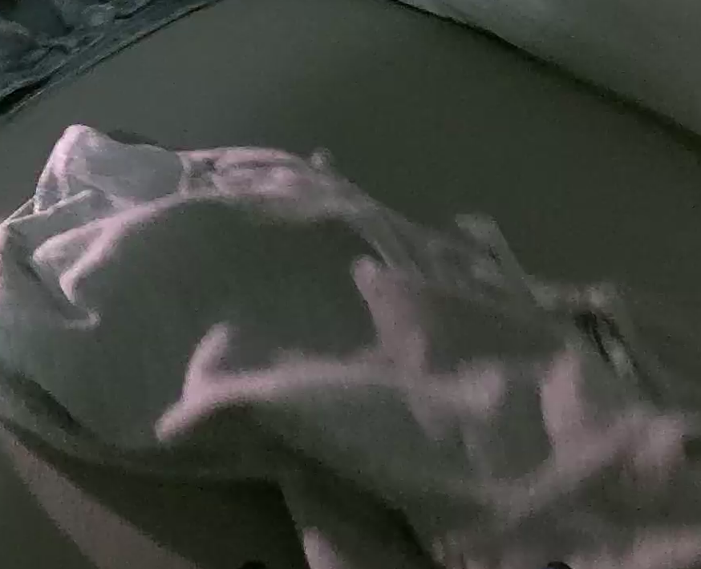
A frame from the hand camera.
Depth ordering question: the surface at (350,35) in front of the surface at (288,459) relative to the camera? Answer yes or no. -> no
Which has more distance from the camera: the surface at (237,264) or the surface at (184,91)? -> surface at (184,91)
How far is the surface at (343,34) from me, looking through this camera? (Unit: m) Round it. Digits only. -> 0.45
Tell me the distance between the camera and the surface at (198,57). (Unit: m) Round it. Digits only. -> 0.41
